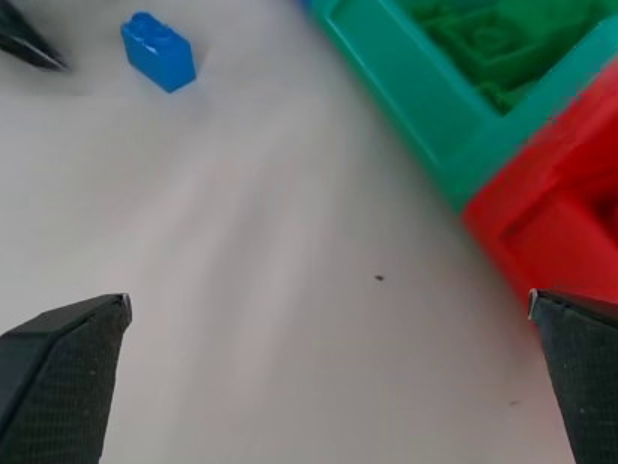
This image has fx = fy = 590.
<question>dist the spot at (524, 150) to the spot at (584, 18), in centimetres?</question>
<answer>12.7 cm</answer>
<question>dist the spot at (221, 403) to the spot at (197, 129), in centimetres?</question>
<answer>13.5 cm</answer>
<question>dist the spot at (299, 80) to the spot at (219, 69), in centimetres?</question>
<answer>4.1 cm</answer>
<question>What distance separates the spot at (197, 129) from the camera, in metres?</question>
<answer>0.272 m</answer>
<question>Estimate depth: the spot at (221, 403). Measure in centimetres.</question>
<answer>18.6 cm</answer>
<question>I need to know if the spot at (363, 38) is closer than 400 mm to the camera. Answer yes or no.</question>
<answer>yes</answer>
